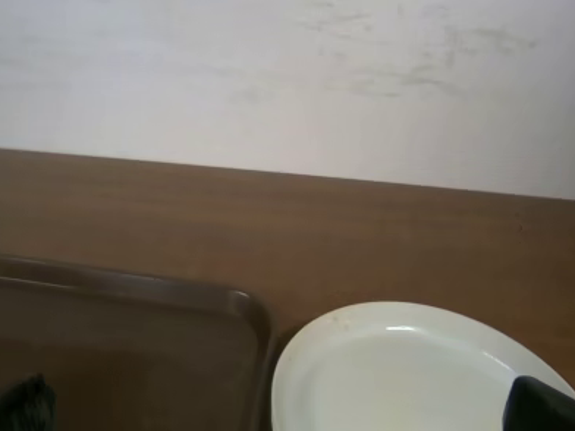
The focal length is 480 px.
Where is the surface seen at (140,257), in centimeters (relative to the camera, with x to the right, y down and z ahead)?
(-13.7, 3.9, 43.9)

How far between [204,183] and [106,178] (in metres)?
0.121

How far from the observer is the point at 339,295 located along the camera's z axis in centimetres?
41.2

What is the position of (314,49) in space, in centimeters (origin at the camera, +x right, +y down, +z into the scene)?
(3.2, -19.6, 56.4)

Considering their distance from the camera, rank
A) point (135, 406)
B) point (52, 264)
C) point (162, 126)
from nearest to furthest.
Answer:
point (135, 406)
point (52, 264)
point (162, 126)

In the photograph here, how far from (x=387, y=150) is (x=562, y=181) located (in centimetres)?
23.3

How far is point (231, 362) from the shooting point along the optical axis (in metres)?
0.329

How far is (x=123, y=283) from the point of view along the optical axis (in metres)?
0.388

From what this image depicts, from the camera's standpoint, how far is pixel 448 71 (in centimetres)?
56.9

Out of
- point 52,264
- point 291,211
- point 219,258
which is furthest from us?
point 291,211

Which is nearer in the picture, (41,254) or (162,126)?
(41,254)

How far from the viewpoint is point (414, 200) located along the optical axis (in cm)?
60.1

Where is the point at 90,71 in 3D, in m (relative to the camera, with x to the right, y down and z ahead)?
(-0.246, -0.180, 0.587)

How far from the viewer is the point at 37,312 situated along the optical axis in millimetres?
358

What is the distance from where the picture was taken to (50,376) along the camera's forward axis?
1.001ft

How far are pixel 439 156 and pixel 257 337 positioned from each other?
0.383m

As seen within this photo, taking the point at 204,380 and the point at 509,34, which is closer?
the point at 204,380

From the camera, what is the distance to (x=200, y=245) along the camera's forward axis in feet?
1.529

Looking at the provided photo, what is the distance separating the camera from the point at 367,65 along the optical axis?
0.570 metres

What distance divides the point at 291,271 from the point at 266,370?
0.435 feet

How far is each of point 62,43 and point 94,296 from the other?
0.357 meters

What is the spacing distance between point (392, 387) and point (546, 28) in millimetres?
455
